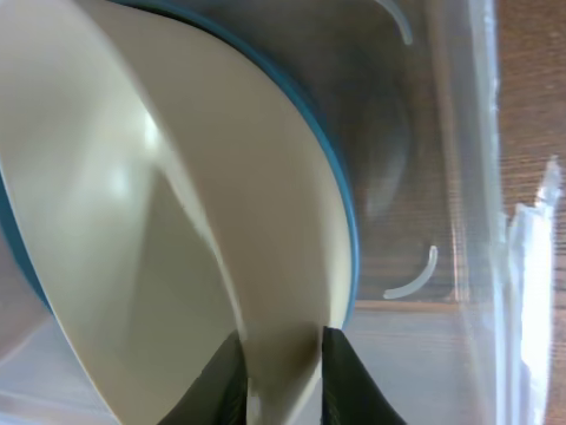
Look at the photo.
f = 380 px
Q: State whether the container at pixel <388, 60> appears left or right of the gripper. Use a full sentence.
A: Horizontally, the container at pixel <388, 60> is offset from the gripper to the right.
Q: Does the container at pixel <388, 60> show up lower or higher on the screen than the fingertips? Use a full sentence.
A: The container at pixel <388, 60> is higher in the photo.
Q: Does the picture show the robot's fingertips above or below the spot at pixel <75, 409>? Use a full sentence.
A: In the picture, the robot's fingertips are above the spot at pixel <75, 409>.
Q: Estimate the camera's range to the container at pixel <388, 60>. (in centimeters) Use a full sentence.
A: The estimated depth of the container at pixel <388, 60> from the camera is 15.8 cm.
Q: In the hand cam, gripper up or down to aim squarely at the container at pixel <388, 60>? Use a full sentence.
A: Judging by the wrist camera, the tool tip reaches alignment with the container at pixel <388, 60> by moving up.
